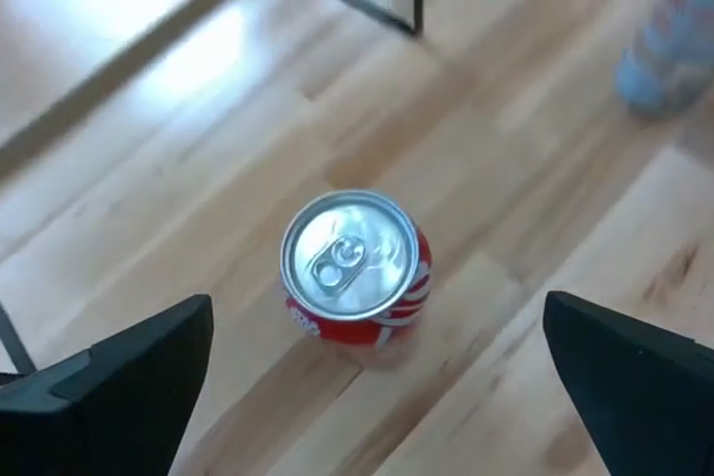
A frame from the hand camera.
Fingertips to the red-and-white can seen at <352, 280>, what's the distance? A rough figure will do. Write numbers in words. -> five centimetres
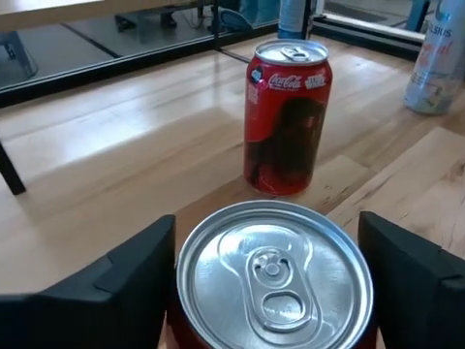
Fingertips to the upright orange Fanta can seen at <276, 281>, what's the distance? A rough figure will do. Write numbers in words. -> three centimetres
